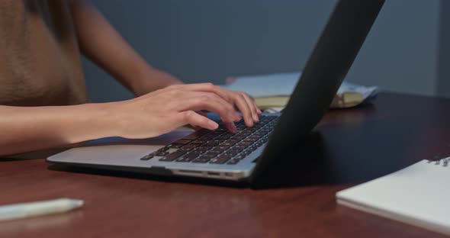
For the spot at <396, 202> versus the laptop keyboard, the deeper object is the laptop keyboard.
As far as I can tell, the keyboard key located at <173, 155> is 89.4 cm from the camera.
Looking through the camera, the spot at <3, 7> is about 120.3 cm away.
